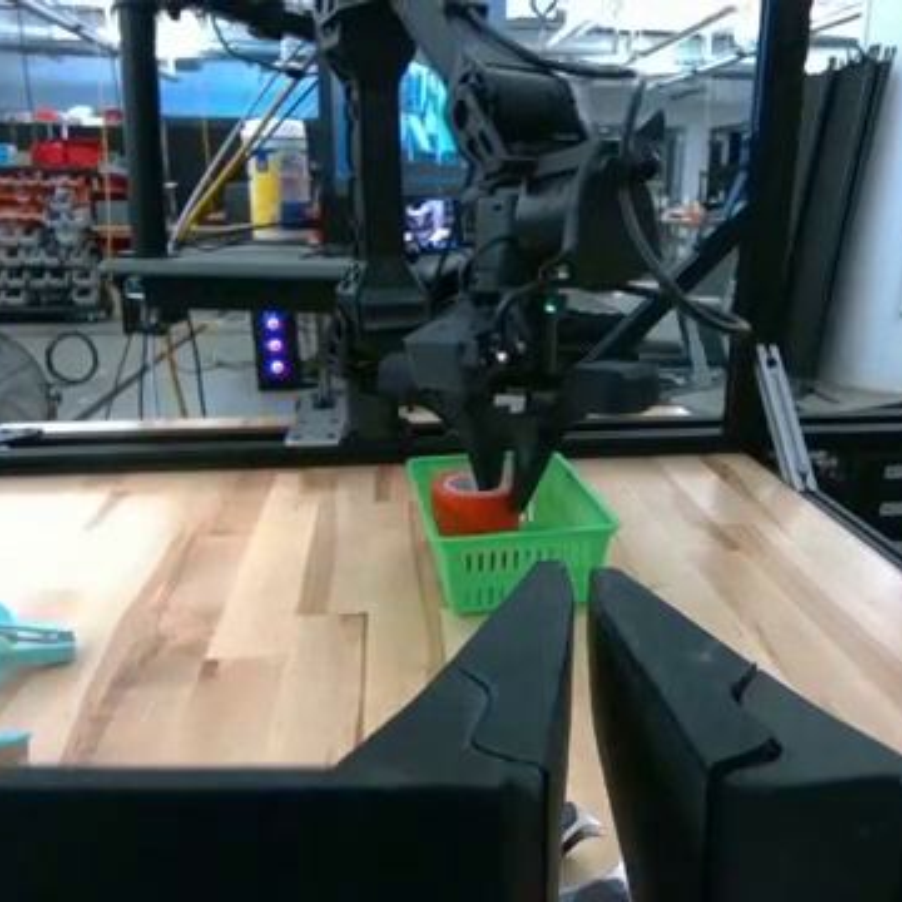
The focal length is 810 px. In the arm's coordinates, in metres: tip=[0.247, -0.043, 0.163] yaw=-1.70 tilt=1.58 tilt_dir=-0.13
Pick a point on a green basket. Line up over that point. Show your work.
Green basket: pixel (494, 567)
Spot straight below the gripper: below the picture
Gap right in the picture ≈ -0.016 m
Gap up in the picture ≈ 0.350 m
Picture right, in the arm's axes = (cos(yaw), sin(yaw)) = (cos(-1.70), sin(-1.70)) = (-0.129, -0.992)
Picture up, in the arm's axes = (-sin(yaw), cos(yaw)) = (0.992, -0.129)
Move = gap right * picture right + gap up * picture up = -0.016 * (-0.129, -0.992) + 0.350 * (0.992, -0.129) = (0.349, -0.029) m
Target = tip + move = (0.247, -0.043) + (0.349, -0.029) = (0.596, -0.072) m
Length of the move = sqrt(0.349^2 + (-0.029)^2) = 0.350 m
Lined up already (within 0.02 m)? 0.350 >= 0.02, so no
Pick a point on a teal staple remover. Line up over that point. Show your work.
Teal staple remover: pixel (11, 647)
Spot straight below the gripper: below the picture
Gap right in the picture ≈ -0.272 m
Gap up in the picture ≈ 0.273 m
Picture right, in the arm's axes = (cos(yaw), sin(yaw)) = (cos(-1.70), sin(-1.70)) = (-0.129, -0.992)
Picture up, in the arm's axes = (-sin(yaw), cos(yaw)) = (0.992, -0.129)
Move = gap right * picture right + gap up * picture up = -0.272 * (-0.129, -0.992) + 0.273 * (0.992, -0.129) = (0.306, 0.235) m
Target = tip + move = (0.247, -0.043) + (0.306, 0.235) = (0.553, 0.192) m
Length of the move = sqrt(0.306^2 + 0.235^2) = 0.386 m
Lined up already (within 0.02 m)? 0.386 >= 0.02, so no
